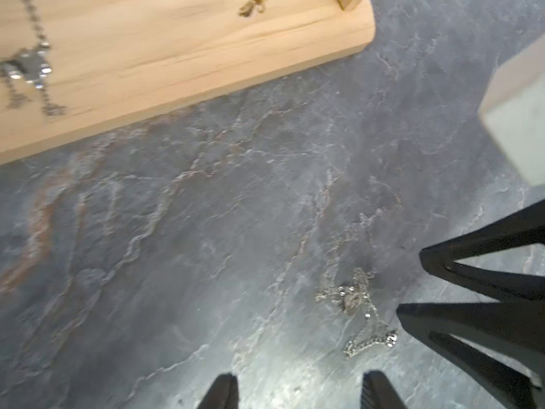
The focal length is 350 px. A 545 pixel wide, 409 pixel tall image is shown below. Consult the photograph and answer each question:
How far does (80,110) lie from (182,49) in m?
0.055

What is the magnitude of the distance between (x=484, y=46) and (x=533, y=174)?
11.25 inches

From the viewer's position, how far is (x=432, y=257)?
159 millimetres

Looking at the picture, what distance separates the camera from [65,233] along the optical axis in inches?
5.95

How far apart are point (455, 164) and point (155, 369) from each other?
0.761 ft

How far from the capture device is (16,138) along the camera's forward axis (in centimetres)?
14.2

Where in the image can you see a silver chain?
(30,66)

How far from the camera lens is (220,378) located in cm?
9.1

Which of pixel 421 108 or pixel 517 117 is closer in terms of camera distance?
pixel 517 117

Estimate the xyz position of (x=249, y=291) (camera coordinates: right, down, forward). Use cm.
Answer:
(-1.1, 4.1, 17.6)

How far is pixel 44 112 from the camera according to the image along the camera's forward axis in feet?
0.481

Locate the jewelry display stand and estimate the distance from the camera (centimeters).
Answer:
[143, 49], 16.7 centimeters

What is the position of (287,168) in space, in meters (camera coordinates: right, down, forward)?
(0.009, -0.019, 0.197)

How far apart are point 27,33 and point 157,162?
0.070m

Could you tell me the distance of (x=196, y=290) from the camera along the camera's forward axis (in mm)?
167

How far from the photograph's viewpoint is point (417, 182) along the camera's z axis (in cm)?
23.4

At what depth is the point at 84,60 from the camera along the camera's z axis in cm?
15.6

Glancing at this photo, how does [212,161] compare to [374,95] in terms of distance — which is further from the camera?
[374,95]

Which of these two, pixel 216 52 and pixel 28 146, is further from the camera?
pixel 216 52
